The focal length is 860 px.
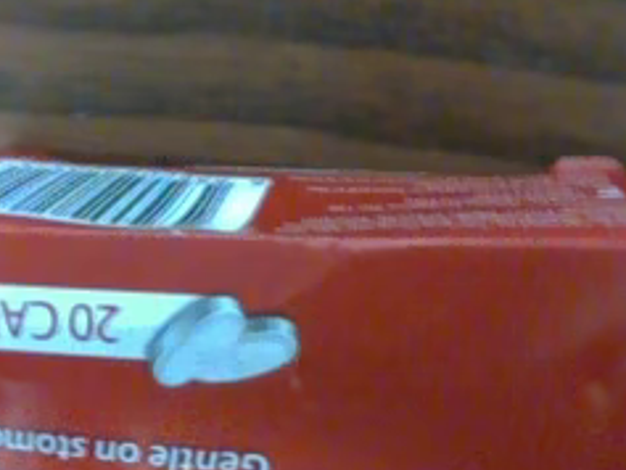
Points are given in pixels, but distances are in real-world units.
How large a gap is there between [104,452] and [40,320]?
0.01 meters

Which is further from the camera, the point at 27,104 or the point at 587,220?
the point at 27,104

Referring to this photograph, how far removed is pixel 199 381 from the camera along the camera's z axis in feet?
0.23

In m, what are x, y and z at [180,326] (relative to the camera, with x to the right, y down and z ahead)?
(-0.011, 0.007, 0.068)

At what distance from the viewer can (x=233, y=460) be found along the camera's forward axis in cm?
7.0

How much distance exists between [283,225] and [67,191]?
0.076 ft

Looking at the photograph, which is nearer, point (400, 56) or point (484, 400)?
point (484, 400)

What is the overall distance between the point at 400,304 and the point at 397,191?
20 millimetres

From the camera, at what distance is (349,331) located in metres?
0.07

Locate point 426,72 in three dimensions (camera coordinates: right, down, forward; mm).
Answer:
(12, -17, 93)

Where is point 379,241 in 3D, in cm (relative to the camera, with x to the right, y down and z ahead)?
(0.5, 0.0, 6.6)

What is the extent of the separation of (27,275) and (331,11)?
0.146 feet

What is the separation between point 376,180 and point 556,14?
25 millimetres

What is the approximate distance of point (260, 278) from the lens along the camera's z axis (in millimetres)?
67

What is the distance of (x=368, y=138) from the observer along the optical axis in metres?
0.10

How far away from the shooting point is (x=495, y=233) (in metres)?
0.07

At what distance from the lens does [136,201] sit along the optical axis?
76 millimetres

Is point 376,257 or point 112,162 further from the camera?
point 112,162

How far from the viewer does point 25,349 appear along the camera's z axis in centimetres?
6.9

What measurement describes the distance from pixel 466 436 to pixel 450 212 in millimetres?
19

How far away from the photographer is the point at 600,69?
0.297 ft
